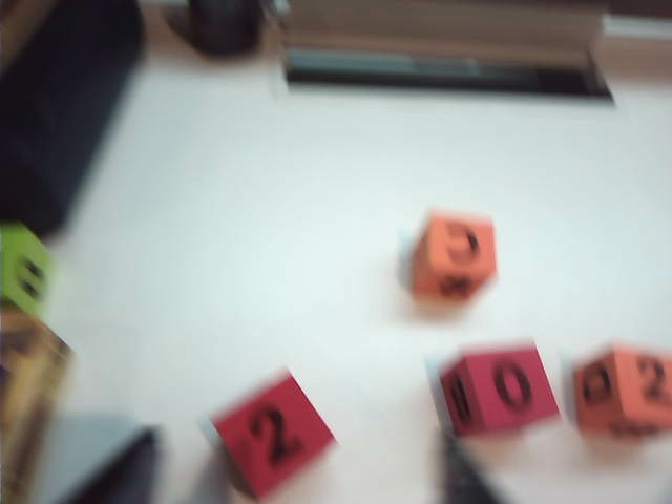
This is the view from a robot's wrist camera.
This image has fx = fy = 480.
**Estimate the depth separation of the surface at (201, 20) relative to the surface at (478, 338). (in centimetres) Round it.**
10 cm.

**What distance is the surface at (229, 272) from the camera at (centimetres)? Round it.**
37 cm.

**What is the distance between the camera and the surface at (245, 458) (centimetres)? Round it.**
26 cm.

**Is the camera more than 50 cm away from the surface at (553, 473)? Answer yes or no.**
No.

**Tell me the distance from the camera to the surface at (118, 360). (in centimetres) Round it.**
32 cm.

